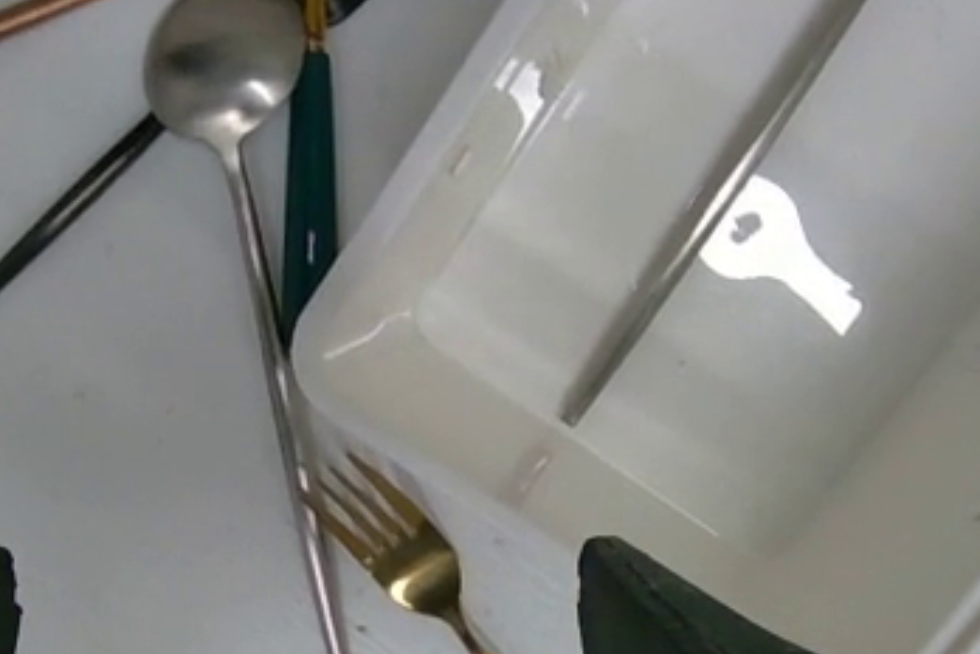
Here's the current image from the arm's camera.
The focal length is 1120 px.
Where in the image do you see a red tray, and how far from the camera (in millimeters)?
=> Not found
Find a silver utensil. Give the pixel, then the depth in millimeters.
=> (809, 49), 285 mm
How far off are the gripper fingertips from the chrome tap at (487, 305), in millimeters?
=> Not in this picture
